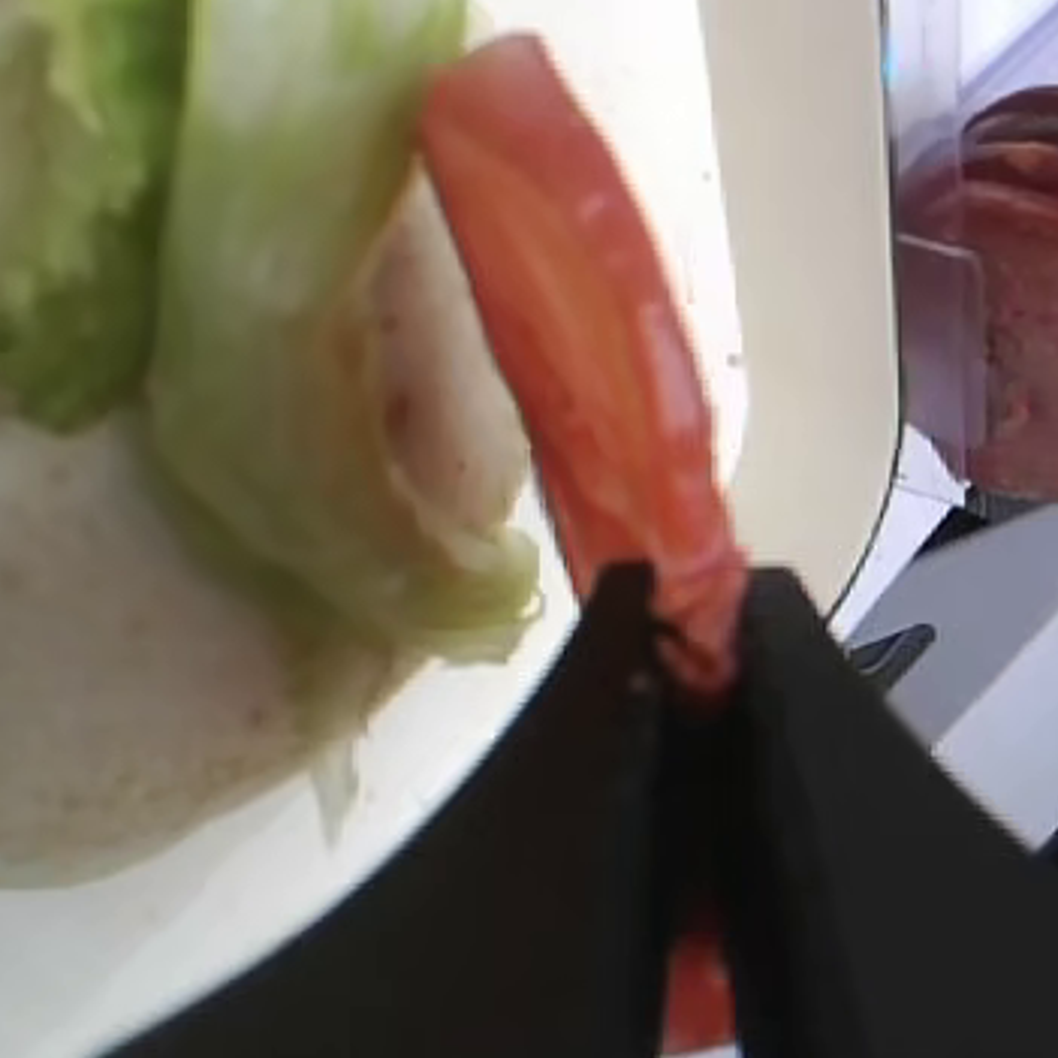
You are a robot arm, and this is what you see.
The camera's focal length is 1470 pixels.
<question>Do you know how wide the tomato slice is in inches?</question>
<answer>0.6 in</answer>
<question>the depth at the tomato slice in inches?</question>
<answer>4.2 in</answer>
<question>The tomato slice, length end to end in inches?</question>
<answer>2.0 in</answer>
